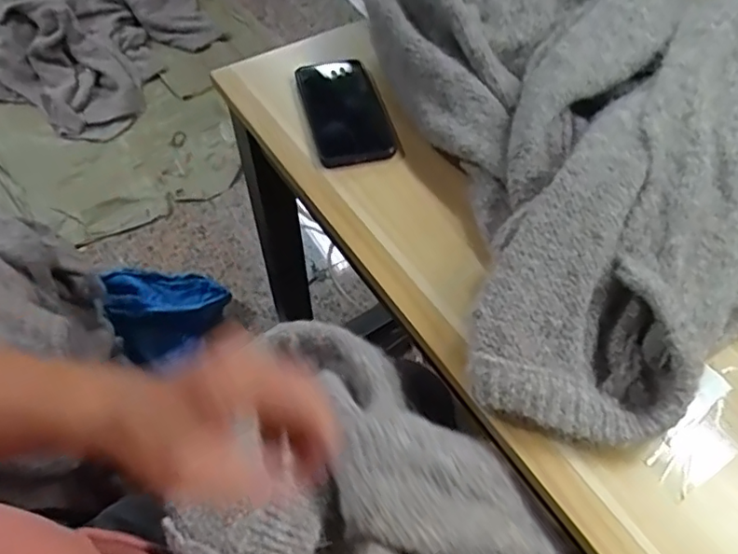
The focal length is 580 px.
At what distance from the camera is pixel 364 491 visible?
0.388 metres

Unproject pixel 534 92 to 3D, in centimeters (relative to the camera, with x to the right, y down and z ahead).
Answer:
(14.8, -16.4, 51.7)

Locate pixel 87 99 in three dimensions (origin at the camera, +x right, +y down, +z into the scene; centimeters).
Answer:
(-79.4, -50.0, 163.3)

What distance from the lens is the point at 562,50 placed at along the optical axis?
520 mm

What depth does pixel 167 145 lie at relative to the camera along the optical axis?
1542mm

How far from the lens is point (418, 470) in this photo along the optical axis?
398 millimetres

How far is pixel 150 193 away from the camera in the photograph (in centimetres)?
141.9

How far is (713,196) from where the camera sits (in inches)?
18.15

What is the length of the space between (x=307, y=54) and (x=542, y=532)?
1.777 ft

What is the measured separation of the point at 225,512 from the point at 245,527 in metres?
0.017

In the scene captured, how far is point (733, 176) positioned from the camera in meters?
0.466

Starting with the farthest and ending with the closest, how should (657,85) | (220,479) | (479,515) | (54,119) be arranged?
(54,119) → (657,85) → (479,515) → (220,479)

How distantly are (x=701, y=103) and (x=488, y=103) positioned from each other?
0.176m

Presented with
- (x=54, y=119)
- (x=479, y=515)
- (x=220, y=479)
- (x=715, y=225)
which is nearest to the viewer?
(x=220, y=479)

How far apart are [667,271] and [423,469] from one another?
23.2 centimetres

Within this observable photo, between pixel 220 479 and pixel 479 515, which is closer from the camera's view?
pixel 220 479

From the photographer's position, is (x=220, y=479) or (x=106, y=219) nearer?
(x=220, y=479)

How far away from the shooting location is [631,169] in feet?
1.457

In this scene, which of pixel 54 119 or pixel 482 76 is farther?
pixel 54 119

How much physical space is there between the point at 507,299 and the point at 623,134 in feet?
0.565

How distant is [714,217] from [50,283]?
3.345 feet

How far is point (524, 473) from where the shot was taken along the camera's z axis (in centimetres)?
41.9

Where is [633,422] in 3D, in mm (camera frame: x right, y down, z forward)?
(181, 100, 398)
